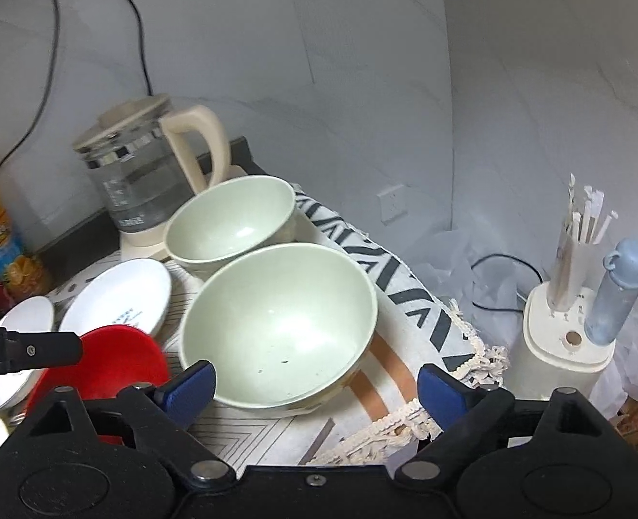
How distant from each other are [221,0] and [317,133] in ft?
1.096

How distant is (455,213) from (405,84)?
46.8cm

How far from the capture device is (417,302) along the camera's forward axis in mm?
323

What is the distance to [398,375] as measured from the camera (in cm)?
28.0

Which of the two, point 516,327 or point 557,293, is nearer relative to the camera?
point 557,293

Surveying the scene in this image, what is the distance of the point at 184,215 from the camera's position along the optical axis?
0.408 meters

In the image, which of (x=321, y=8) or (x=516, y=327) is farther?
(x=516, y=327)

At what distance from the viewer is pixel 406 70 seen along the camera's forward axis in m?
0.722

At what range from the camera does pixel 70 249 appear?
0.525 meters

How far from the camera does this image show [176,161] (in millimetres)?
420

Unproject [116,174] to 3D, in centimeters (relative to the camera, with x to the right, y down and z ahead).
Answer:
(-24.6, -10.7, 38.0)

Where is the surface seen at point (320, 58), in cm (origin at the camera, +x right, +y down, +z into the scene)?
(0.3, -38.7, 61.6)

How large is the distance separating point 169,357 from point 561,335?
61.4 cm

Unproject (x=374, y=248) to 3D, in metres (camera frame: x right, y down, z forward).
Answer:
(0.061, -0.012, 0.392)

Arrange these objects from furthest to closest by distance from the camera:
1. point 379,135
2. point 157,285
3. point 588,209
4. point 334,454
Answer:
point 379,135 > point 588,209 > point 157,285 > point 334,454

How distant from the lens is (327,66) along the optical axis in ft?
2.076

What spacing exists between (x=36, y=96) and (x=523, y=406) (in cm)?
65.9

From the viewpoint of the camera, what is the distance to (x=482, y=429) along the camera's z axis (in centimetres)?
6.7

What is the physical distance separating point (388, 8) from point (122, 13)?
20.38 inches

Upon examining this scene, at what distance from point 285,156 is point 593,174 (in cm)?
64.3

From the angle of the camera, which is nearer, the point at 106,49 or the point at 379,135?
the point at 106,49

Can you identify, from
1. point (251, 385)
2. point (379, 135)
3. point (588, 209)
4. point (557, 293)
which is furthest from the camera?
point (379, 135)

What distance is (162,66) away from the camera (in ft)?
1.590
